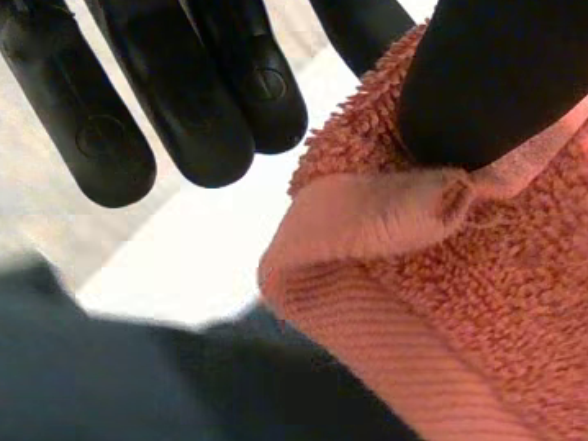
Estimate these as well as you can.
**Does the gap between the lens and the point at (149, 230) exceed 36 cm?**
Yes

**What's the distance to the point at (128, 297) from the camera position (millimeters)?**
483

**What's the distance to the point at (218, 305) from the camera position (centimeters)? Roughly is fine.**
37

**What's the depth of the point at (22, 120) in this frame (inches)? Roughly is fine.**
20

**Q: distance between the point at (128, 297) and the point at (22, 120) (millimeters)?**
165

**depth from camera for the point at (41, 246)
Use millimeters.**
528

